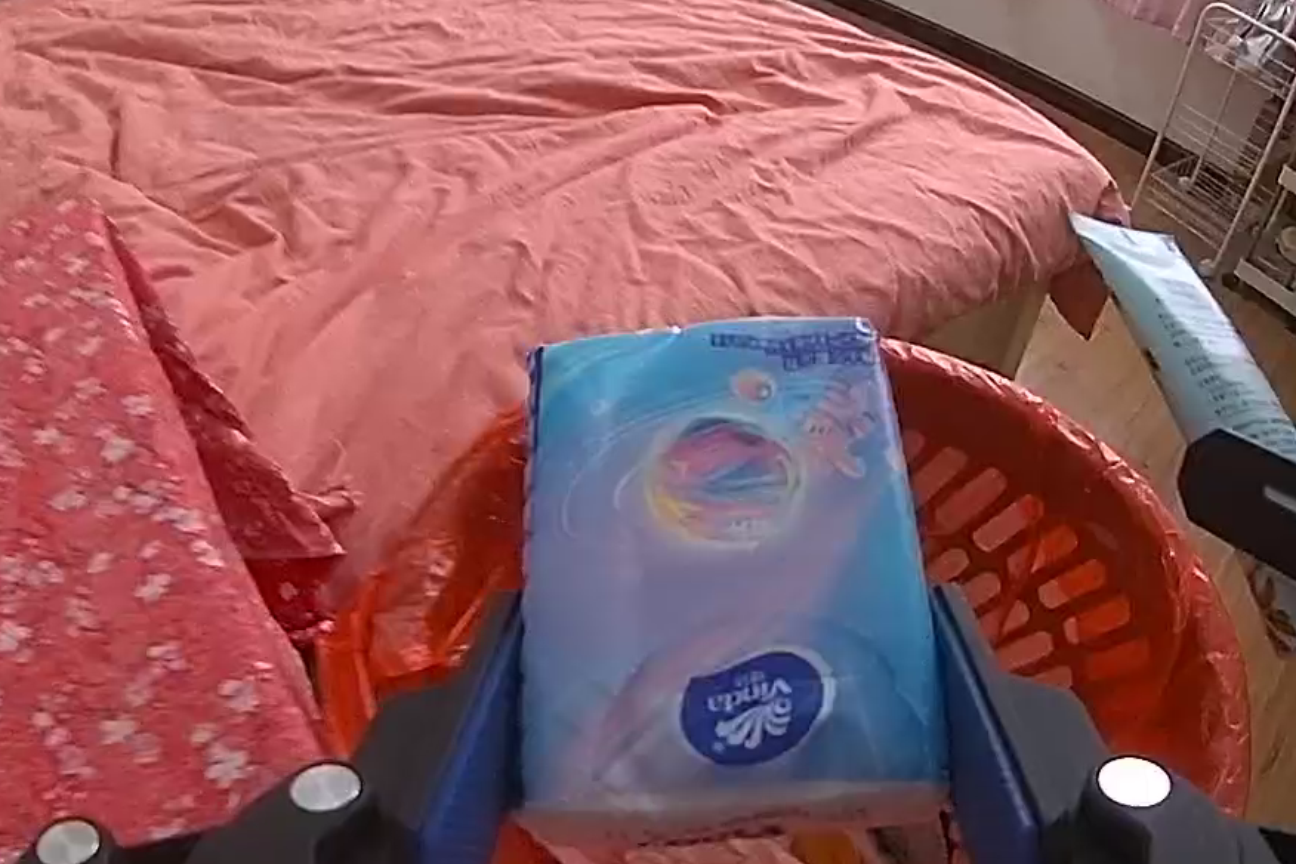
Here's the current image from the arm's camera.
Input: Does a 3 centimetres opening suffice to grasp the blue tissue pack at pixel 725,594 across its width? (Y/N)
Output: N
Input: Give me the direct distance from the red flowered bedspread at pixel 27,514 to the orange basket at pixel 1088,588.
Output: 38.6 centimetres
Input: I'm trying to tell which is farther from the camera, the blue tissue pack at pixel 725,594 or the orange basket at pixel 1088,588.
Output: the orange basket
Input: From this vantage point, how far off is the red flowered bedspread at pixel 27,514?
Output: 23.5 centimetres
